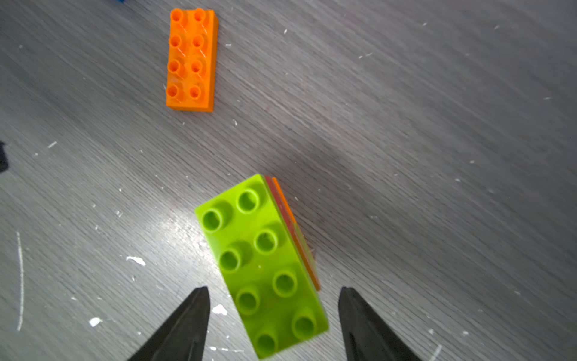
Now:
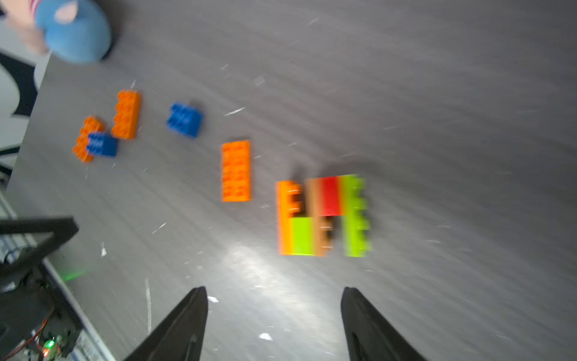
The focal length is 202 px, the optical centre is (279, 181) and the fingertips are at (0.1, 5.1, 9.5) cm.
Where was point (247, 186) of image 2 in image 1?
[207, 87]
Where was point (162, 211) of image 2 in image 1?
[52, 121]
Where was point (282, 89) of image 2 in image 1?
out of view
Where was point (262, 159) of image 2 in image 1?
[236, 49]
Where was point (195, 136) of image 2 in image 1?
[121, 0]
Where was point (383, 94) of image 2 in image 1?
out of view
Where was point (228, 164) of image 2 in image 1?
[178, 42]
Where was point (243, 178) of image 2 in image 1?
[202, 72]
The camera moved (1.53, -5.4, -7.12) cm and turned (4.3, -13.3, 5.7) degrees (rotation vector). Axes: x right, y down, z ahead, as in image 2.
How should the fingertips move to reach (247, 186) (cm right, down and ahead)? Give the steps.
Same point in image 1: (207, 87)
Lens distortion: small
Corrected for the turn = (207, 87) rotated by (-4.3, 13.3, -5.7) degrees = (251, 114)
Shift in y = 114 - 186 = -72 px
Pixels from centre = 114 - 181 = -67 px
Depth = (focal length × move down - pixels from centre × move ahead) / shift = (202 × (-5.4) - (-67) × (-7.12)) / (-72) = (-1090.8 - 477.04) / (-72) = -1567.84 / (-72) = 21.8 cm
Right of the camera = (x - centre x) × depth / focal length = (247 - 279) × 21.8 / 202 = -3.5 cm
Down from the camera = (y - centre y) × depth / focal length = (186 - 181) × 21.8 / 202 = 0.5 cm
From the fingertips = (right, down, depth) - fingertips = (-3.5, 0.5, 21.8) - (0.1, 5.1, 9.5) = (-3.6, -4.6, 12.3) cm
Between the fingers? no
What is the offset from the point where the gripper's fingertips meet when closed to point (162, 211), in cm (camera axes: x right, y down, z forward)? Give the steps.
Same point in image 1: (52, 121)
Lens distortion: small, but non-square pixels can throw off triangulation
Depth by eye ≈ 28.0 cm
Right of the camera ≈ -16.2 cm
Down from the camera ≈ 3.9 cm
From the fingertips = (right, down, depth) - fingertips = (-16.2, 3.9, 28.0) - (0.1, 5.1, 9.5) = (-16.3, -1.2, 18.5) cm
Between the fingers? no
